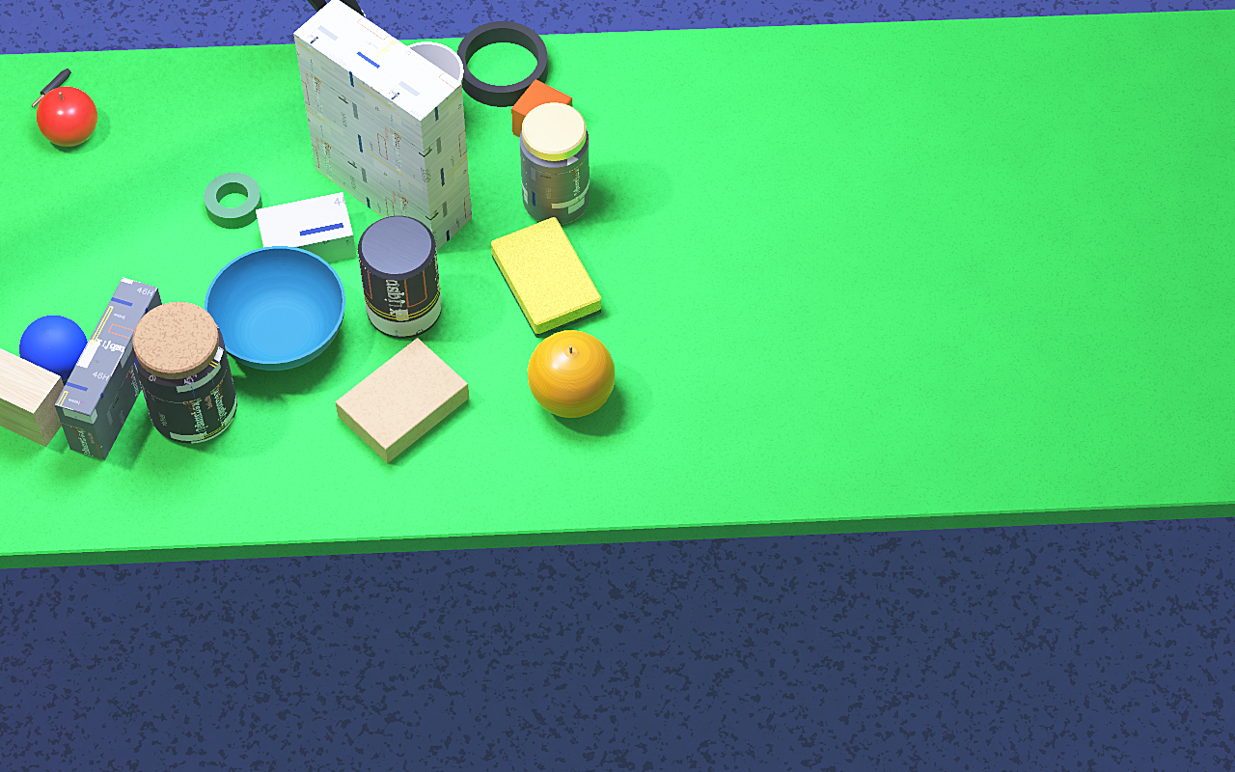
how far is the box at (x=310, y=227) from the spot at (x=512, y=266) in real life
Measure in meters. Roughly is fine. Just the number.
0.2

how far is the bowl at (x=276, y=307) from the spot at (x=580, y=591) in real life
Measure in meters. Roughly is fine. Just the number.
0.7

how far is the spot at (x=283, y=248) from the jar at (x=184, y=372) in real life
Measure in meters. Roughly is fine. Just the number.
0.2

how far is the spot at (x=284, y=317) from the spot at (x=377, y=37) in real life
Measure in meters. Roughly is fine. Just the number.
0.3

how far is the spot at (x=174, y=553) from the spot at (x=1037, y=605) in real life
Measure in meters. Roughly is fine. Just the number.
1.2

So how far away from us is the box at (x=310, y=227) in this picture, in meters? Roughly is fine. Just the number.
2.5

